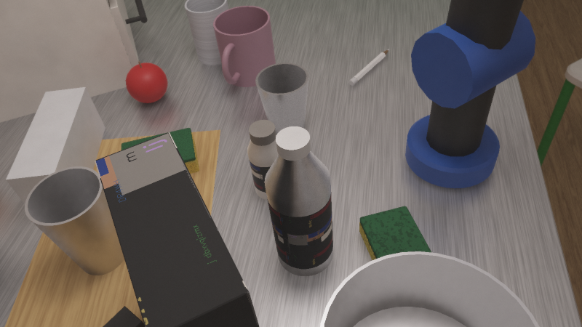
Need depth of the cup near (284,103) from the camera.

0.62m

Please identify which of the pencil near (367,67) and the surface at (557,25) is nearest the camera.

the pencil near (367,67)

Say whether the mug near (244,46) is located less than 1.1m from the camera that shot this. (Y/N)

Y

Which is the more faraway one, the box near (175,252) or the surface at (405,322)?

the surface at (405,322)

Which is the more distant of the surface at (153,172) and the surface at (377,317)?

the surface at (377,317)

What is the distance between the camera and the surface at (129,232)?

0.32m

Looking at this photo, is the surface at (126,258) farther from the camera than the surface at (569,173)? (Y/N)

N

From the box near (175,252), how far is the surface at (569,173)?

1.69m

